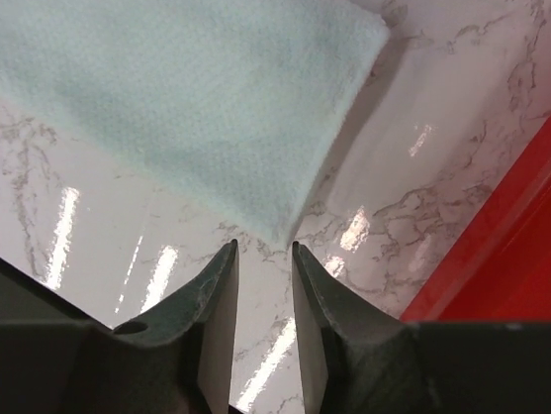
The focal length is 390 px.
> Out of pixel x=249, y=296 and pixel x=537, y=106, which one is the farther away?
pixel x=249, y=296
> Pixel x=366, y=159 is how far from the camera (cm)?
20.4
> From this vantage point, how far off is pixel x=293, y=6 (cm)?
18.6
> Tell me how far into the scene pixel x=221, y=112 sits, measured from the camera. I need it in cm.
21.0
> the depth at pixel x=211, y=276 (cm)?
10.7
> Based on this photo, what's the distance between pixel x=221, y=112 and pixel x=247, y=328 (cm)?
14.5
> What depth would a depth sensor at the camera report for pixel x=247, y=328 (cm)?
26.5
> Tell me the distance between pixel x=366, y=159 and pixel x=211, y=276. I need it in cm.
12.5
